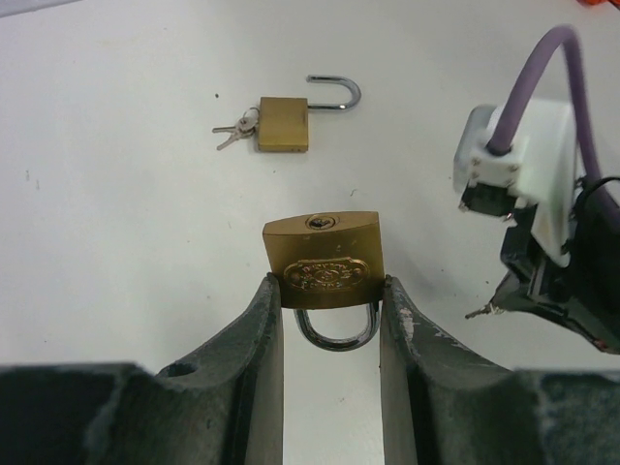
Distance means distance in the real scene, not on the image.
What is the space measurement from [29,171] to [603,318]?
47.9cm

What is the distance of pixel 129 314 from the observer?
1.162ft

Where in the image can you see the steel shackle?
(337, 333)

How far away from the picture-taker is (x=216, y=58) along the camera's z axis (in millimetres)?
495

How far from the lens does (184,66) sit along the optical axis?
0.488m

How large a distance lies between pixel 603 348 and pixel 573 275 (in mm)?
64

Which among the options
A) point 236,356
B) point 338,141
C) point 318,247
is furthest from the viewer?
point 338,141

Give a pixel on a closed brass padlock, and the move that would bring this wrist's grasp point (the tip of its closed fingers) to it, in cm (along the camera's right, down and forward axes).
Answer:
[323, 255], offset (-0.5, -1.2, -1.9)

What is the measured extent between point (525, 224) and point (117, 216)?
0.344 meters

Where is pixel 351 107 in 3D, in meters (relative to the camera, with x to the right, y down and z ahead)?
(0.047, -0.140, 0.466)

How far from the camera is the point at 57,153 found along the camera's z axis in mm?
428

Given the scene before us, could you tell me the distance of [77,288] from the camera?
1.193ft

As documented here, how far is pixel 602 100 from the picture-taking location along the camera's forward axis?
0.485 meters

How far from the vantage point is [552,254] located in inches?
7.60

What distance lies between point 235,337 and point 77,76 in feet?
1.612

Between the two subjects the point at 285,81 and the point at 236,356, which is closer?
the point at 236,356

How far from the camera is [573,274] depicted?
198 millimetres

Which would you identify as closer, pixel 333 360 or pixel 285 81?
pixel 333 360

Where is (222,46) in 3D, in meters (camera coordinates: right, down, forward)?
(-0.103, -0.221, 0.505)
